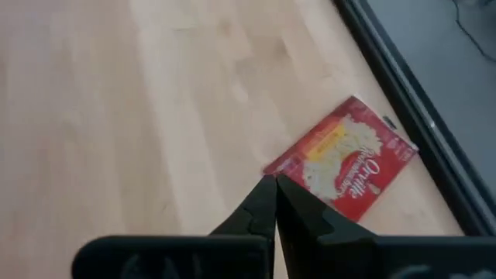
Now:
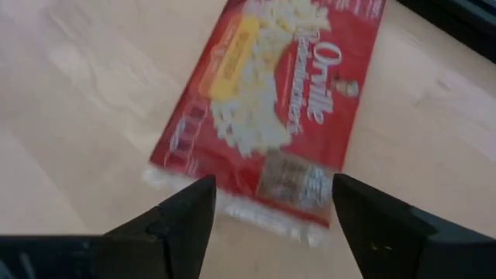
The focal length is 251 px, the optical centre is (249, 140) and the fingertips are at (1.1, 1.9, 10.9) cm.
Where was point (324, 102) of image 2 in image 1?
[360, 190]
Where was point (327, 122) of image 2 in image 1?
[357, 199]
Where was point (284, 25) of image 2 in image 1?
[357, 140]
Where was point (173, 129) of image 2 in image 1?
[282, 162]
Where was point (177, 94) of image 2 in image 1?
[288, 144]
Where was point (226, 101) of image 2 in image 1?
[313, 162]
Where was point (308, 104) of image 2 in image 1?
[352, 186]
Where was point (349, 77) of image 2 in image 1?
[377, 184]
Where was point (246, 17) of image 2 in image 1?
[340, 125]
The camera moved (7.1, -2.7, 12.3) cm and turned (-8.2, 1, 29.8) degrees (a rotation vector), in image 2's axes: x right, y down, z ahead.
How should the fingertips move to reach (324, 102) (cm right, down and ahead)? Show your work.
Match in image 1: (360, 190)
Lens distortion: small, but there's too little parallax to triangulate reliably
Estimated depth ≈ 14.1 cm
Right of the camera = (x - centre x) × depth / focal length = (324 - 249) × 14.1 / 251 = 4.2 cm
Down from the camera = (y - centre y) × depth / focal length = (102 - 140) × 14.1 / 251 = -2.1 cm
From the fingertips = (right, down, depth) - fingertips = (4.2, -2.1, 14.1) - (1.1, 1.9, 10.9) = (3.1, -4.0, 3.2) cm
Would closing now pinch that exact spot? no
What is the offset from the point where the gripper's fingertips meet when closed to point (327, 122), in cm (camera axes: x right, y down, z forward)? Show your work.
Match in image 1: (357, 199)
Lens distortion: small, but there's too little parallax to triangulate reliably
Estimated depth ≈ 13.8 cm
Right of the camera = (x - centre x) × depth / focal length = (327 - 249) × 13.8 / 251 = 4.3 cm
Down from the camera = (y - centre y) × depth / focal length = (122 - 140) × 13.8 / 251 = -1.0 cm
From the fingertips = (right, down, depth) - fingertips = (4.3, -1.0, 13.8) - (1.1, 1.9, 10.9) = (3.2, -2.9, 2.9) cm
Would closing now pinch that exact spot? no
